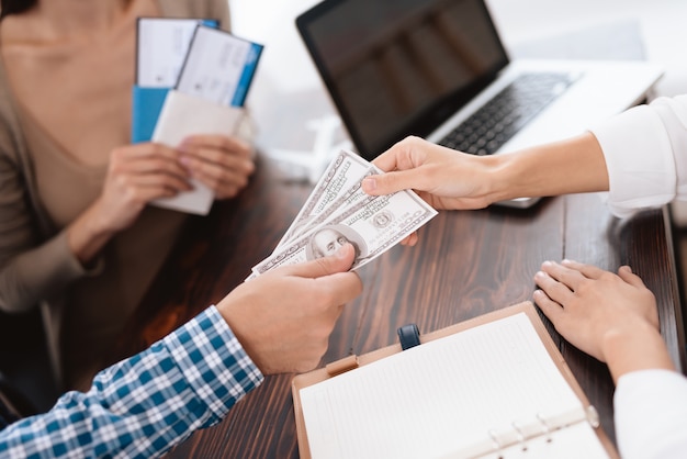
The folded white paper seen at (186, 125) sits 101.5 centimeters from the camera.
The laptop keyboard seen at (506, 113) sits 106.1 centimeters from the camera.
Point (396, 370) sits 75.1 centimeters from the camera.
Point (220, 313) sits 75.4 centimeters from the camera.
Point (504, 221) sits 91.2 centimeters from the camera.
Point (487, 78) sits 113.8 centimeters from the camera.
